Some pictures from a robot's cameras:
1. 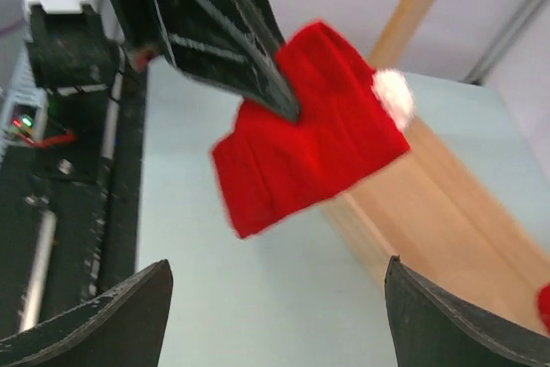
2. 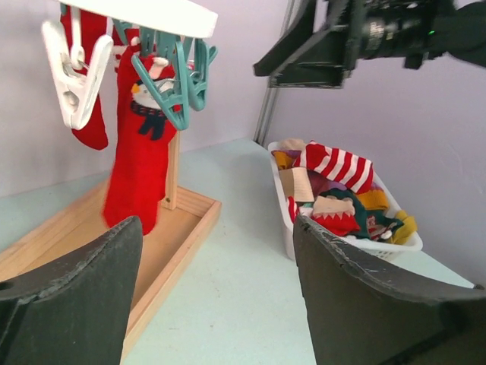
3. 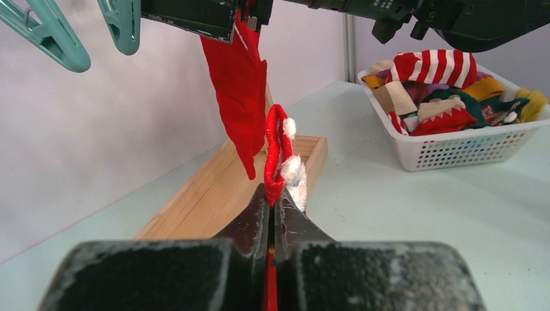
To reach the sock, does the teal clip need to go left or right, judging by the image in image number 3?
right

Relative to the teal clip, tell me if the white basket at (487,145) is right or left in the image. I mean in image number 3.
right

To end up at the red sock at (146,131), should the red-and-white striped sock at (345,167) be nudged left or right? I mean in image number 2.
left

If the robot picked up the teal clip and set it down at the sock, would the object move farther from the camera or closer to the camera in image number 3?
farther

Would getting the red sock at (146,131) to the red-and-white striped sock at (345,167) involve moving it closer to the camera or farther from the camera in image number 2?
farther

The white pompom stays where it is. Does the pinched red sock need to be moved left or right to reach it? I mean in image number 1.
right

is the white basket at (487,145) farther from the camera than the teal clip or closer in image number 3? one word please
farther

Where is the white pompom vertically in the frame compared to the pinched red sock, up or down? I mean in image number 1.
up

